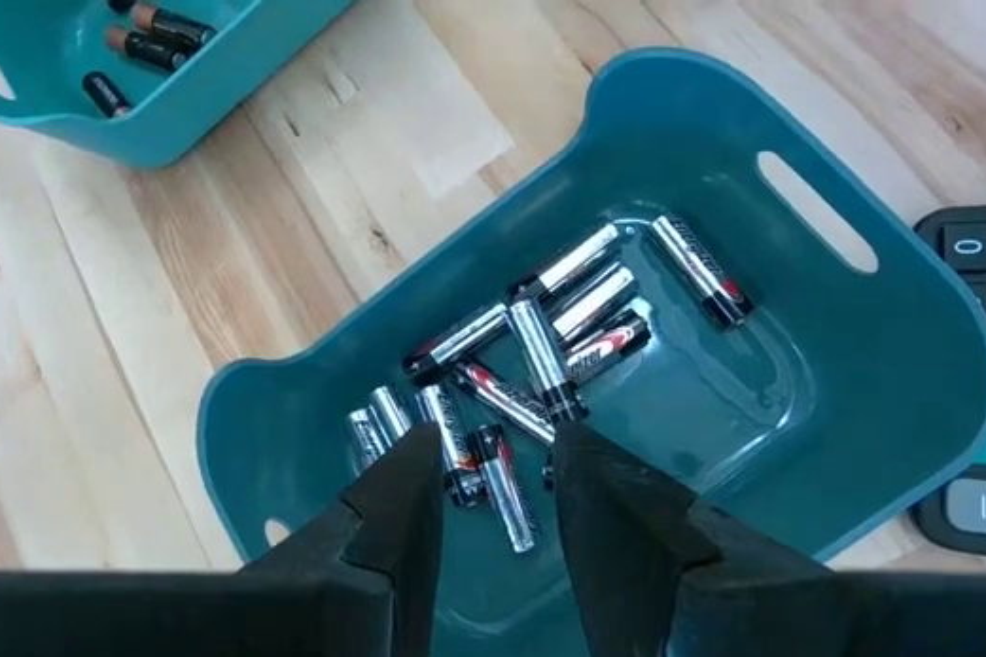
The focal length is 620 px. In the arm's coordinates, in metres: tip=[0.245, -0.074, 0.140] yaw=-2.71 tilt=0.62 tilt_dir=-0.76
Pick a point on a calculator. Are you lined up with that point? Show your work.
Calculator: at (971, 517)
Spot straight below the gripper: (559, 470)
Offset right in the picture ~ 0.130 m
Offset up in the picture ~ -0.016 m
Picture right, in the arm's axes = (cos(yaw), sin(yaw)) = (cos(-2.71), sin(-2.71)) = (-0.908, -0.418)
Picture up, in the arm's axes = (-sin(yaw), cos(yaw)) = (0.418, -0.908)
Move = offset right * picture right + offset up * picture up = 0.130 * (-0.908, -0.418) + (-0.016) * (0.418, -0.908) = (-0.125, -0.040) m
Target = tip + move = (0.245, -0.074) + (-0.125, -0.040) = (0.120, -0.114) m
Length of the move = sqrt((-0.125)**2 + (-0.040)**2) = 0.131 m
Lined up (within 0.02 m)? 0.131 >= 0.02, so no
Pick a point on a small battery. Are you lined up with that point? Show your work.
Small battery: at (723, 301)
Spot straight below the gripper: (559, 470)
Offset right in the picture ~ 0.063 m
Offset up in the picture ~ 0.060 m
Picture right, in the arm's axes = (cos(yaw), sin(yaw)) = (cos(-2.71), sin(-2.71)) = (-0.908, -0.418)
Picture up, in the arm's axes = (-sin(yaw), cos(yaw)) = (0.418, -0.908)
Move = offset right * picture right + offset up * picture up = 0.063 * (-0.908, -0.418) + 0.060 * (0.418, -0.908) = (-0.032, -0.081) m
Target = tip + move = (0.245, -0.074) + (-0.032, -0.081) = (0.213, -0.155) m
Length of the move = sqrt((-0.032)**2 + (-0.081)**2) = 0.087 m
Lined up (within 0.02 m)? 0.087 >= 0.02, so no
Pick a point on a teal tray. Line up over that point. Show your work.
Teal tray: at (812, 413)
Spot straight below the gripper: (559, 470)
Offset right in the picture ~ 0.090 m
Offset up in the picture ~ 0.019 m
Picture right, in the arm's axes = (cos(yaw), sin(yaw)) = (cos(-2.71), sin(-2.71)) = (-0.908, -0.418)
Picture up, in the arm's axes = (-sin(yaw), cos(yaw)) = (0.418, -0.908)
Move = offset right * picture right + offset up * picture up = 0.090 * (-0.908, -0.418) + 0.019 * (0.418, -0.908) = (-0.074, -0.055) m
Target = tip + move = (0.245, -0.074) + (-0.074, -0.055) = (0.171, -0.129) m
Length of the move = sqrt((-0.074)**2 + (-0.055)**2) = 0.092 m
Lined up before the move (within 0.02 m)? 0.092 >= 0.02, so no
